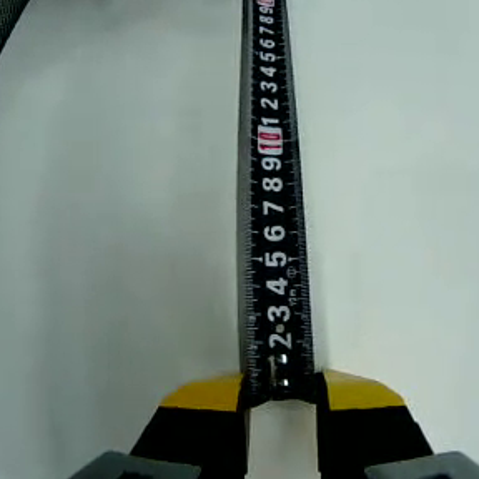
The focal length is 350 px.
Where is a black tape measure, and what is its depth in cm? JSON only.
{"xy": [278, 331], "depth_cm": 11.9}
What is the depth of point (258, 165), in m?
0.14
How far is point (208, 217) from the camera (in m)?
0.15
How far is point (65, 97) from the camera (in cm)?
17.5
